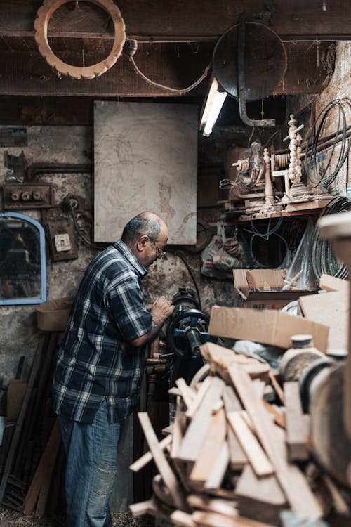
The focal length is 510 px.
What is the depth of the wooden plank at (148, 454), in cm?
178.3
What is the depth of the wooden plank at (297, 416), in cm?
148.5
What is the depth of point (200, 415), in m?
1.63
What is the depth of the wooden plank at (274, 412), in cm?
166.3
